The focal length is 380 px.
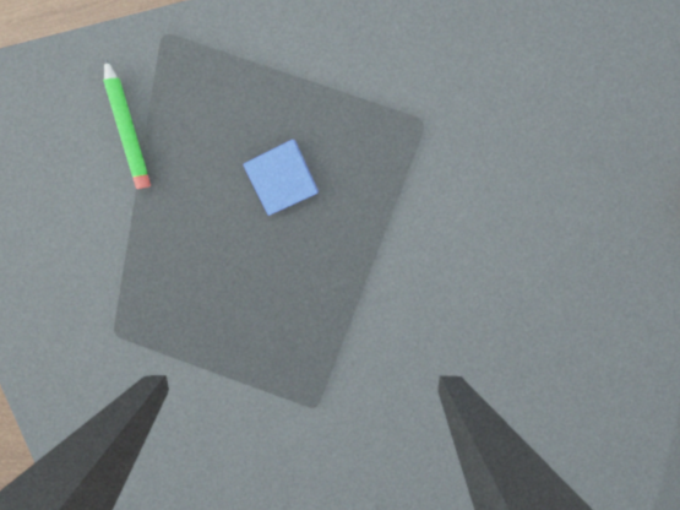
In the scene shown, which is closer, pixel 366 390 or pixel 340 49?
pixel 340 49

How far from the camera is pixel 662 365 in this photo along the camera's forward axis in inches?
15.85

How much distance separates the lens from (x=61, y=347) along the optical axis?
0.48 m

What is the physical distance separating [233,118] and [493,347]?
36.1 cm

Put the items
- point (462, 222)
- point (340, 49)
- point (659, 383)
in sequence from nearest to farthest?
point (340, 49) < point (462, 222) < point (659, 383)

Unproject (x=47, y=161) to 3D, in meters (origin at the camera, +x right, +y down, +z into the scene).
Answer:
(-0.322, -0.103, 0.407)

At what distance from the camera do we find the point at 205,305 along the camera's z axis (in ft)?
1.43

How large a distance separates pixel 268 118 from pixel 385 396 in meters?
0.33

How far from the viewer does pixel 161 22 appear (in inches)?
13.98

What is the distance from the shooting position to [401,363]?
17.07 inches

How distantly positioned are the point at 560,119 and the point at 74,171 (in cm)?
49.4

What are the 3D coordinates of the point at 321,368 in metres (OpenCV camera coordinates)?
(-0.022, 0.132, 0.443)

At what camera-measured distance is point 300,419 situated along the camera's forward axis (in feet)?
1.54

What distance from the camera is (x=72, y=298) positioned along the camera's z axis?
0.46 meters

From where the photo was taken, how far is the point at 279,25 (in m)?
0.35

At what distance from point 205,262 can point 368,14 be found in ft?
0.97

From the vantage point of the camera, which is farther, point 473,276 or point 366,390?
point 366,390
